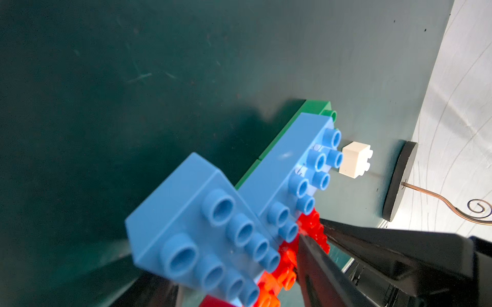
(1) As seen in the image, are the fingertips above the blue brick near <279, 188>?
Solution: no
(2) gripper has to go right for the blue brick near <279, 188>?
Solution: yes
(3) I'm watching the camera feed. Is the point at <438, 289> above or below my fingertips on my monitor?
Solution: below
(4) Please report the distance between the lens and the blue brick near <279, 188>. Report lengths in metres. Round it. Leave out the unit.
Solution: 0.08
